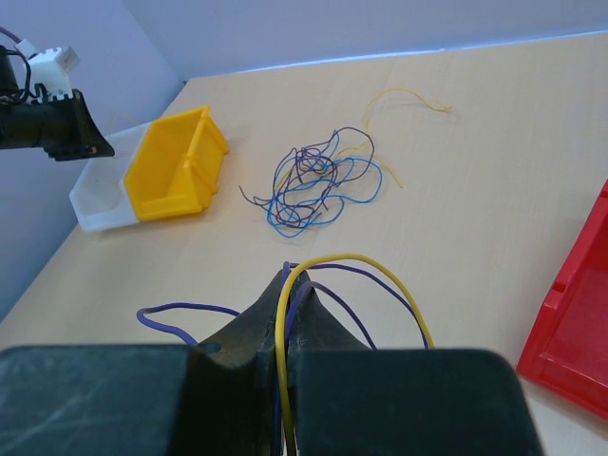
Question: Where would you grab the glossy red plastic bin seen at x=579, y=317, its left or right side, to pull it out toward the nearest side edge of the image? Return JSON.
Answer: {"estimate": "right"}

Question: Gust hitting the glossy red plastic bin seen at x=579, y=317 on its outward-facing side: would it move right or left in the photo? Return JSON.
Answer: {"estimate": "left"}

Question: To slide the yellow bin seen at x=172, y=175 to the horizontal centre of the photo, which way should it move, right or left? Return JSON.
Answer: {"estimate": "right"}

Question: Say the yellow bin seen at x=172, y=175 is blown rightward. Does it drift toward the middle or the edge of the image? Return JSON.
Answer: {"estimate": "the middle"}

